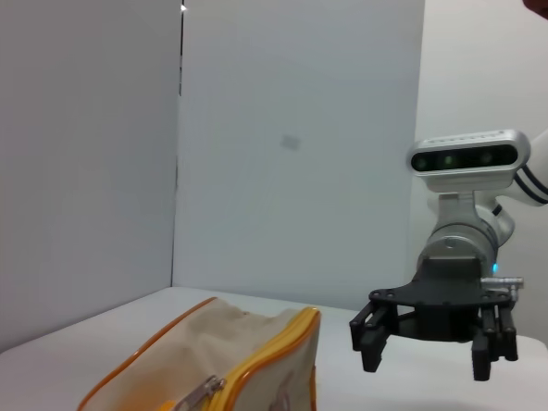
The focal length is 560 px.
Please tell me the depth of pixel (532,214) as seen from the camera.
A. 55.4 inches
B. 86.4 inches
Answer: A.
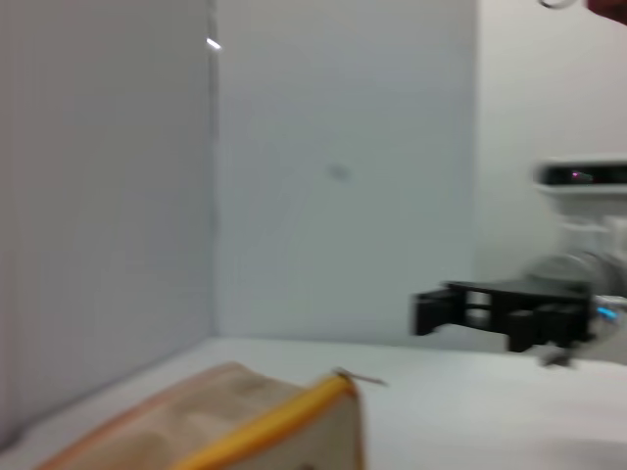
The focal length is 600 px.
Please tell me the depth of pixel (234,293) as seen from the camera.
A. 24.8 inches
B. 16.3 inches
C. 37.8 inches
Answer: C.
